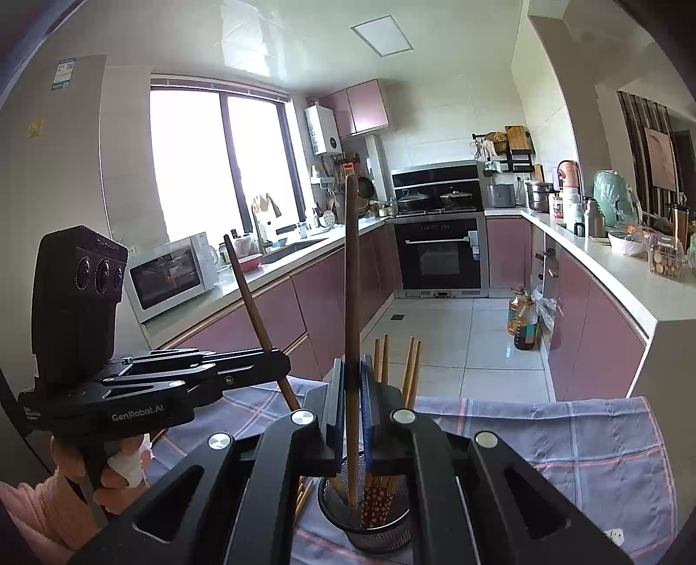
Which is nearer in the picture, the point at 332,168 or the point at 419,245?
the point at 419,245

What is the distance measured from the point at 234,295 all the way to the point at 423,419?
39.89 inches

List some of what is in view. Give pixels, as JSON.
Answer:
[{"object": "dark mesh utensil holder", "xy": [366, 517]}, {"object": "blue checked cloth", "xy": [587, 439]}]

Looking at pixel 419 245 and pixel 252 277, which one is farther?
pixel 419 245

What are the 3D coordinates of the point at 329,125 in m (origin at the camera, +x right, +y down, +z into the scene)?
(-0.203, -1.800, 2.304)

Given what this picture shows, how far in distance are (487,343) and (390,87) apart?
107.80 inches

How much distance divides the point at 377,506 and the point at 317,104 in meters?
2.907

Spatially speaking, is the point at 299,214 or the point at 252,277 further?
the point at 299,214

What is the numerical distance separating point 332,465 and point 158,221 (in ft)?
5.101

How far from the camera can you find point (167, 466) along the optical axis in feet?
1.003

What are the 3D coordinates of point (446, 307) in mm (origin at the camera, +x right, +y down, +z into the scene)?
(855, 60, 2261)

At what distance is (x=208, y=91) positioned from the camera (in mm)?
1330

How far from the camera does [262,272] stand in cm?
117.7

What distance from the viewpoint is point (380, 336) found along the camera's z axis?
2061mm

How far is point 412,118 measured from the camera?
229.8 cm

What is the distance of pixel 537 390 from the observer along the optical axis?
3.724 ft

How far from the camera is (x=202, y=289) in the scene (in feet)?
3.244

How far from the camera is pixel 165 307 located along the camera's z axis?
0.873 meters
